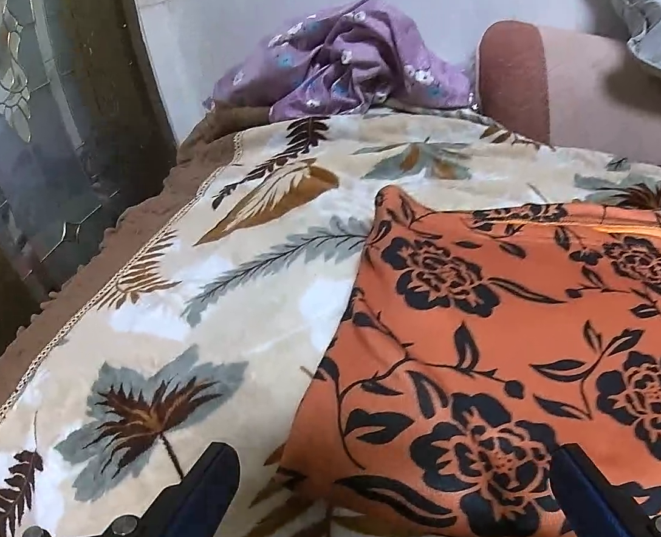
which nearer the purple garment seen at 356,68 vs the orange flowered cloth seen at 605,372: The orange flowered cloth.
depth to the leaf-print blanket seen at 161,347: 10.6 in.
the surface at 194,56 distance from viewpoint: 35.5 in.
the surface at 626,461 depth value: 4.2 in.
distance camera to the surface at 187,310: 11.9 in.
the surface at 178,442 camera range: 7.2 in.
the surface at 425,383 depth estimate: 6.2 in.
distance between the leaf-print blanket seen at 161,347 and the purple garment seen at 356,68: 17.4 in.
